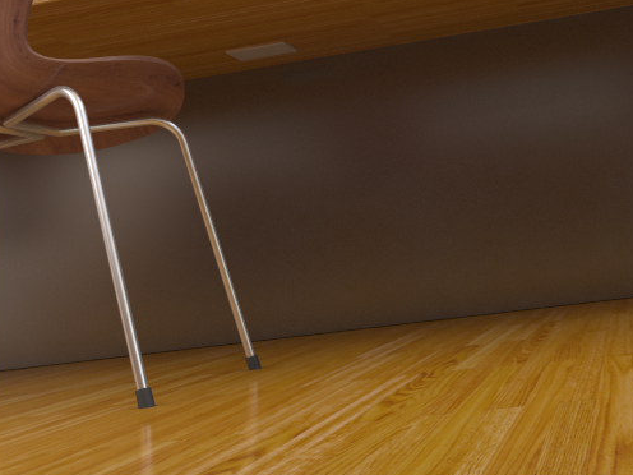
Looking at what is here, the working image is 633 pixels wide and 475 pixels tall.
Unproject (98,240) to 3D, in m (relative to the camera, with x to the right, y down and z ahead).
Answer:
(-0.46, 0.01, 2.43)

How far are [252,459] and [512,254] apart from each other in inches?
60.0

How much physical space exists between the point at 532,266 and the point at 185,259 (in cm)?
72

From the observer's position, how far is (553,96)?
2.18 meters

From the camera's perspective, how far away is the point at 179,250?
93.8 inches

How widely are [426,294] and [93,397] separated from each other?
0.96m

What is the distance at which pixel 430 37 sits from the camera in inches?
87.9

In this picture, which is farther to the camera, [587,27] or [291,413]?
[587,27]

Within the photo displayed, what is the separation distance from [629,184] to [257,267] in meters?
0.77

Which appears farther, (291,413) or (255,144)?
(255,144)

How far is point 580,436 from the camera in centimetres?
66

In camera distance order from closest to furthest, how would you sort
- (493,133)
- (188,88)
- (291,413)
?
(291,413)
(493,133)
(188,88)

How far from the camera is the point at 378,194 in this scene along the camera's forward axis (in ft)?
7.45

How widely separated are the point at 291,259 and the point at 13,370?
64 cm

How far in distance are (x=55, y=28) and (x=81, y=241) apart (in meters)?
0.72

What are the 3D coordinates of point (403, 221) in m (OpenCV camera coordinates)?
(0.18, -0.03, 2.26)

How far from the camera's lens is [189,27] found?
75.3 inches

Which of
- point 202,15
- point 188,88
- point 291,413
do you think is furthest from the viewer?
point 188,88

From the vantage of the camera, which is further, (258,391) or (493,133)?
(493,133)

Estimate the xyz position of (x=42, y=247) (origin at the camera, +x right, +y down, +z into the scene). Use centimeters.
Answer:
(-59, 2, 247)

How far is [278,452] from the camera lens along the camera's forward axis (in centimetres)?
75

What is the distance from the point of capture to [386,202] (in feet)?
7.44

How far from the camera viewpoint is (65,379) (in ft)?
6.14
